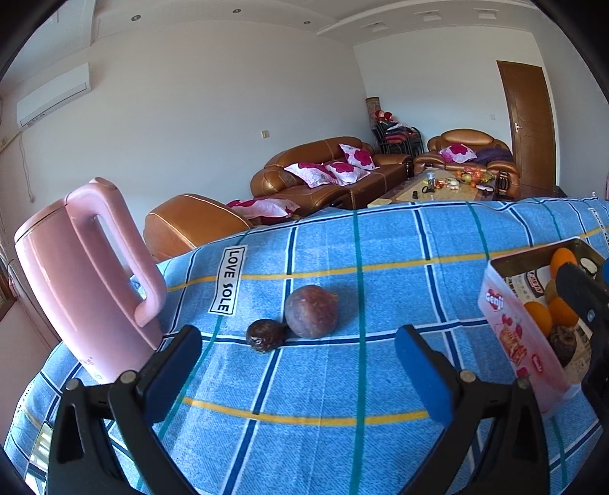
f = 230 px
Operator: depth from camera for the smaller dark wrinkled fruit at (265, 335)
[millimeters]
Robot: 200 millimeters.
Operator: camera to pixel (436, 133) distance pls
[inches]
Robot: 118.2 inches.
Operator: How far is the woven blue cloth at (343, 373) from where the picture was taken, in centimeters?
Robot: 16.8 centimeters.
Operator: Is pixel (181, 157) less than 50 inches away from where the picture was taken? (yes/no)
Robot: No.
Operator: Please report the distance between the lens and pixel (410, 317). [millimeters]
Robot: 196 millimeters.
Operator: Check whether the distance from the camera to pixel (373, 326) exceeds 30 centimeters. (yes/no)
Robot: No.
